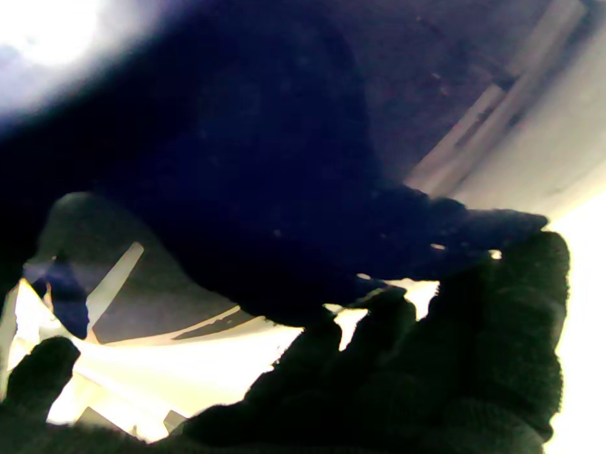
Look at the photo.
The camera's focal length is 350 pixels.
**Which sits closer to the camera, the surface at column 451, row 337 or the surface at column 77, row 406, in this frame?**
surface at column 451, row 337

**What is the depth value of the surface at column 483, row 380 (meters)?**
0.069

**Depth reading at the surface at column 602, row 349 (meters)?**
0.156

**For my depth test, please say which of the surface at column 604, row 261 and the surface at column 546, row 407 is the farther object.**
surface at column 604, row 261

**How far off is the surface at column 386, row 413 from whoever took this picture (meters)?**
0.064

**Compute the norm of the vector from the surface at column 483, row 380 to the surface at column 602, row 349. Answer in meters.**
0.125

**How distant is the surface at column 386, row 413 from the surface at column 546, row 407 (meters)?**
0.028

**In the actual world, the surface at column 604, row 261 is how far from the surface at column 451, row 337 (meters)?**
0.089

